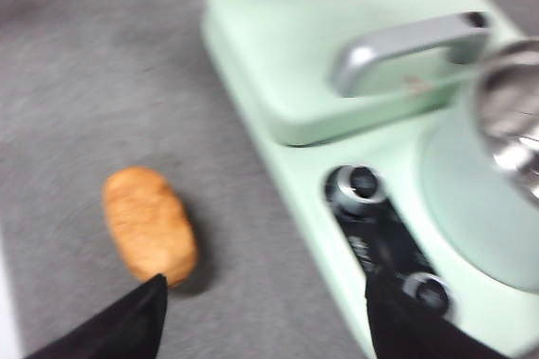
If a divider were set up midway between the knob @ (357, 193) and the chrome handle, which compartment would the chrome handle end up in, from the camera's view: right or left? Right
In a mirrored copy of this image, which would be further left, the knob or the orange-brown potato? The knob
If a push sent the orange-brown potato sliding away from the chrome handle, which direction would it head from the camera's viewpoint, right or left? Left
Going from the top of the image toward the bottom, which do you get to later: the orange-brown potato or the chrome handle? The orange-brown potato
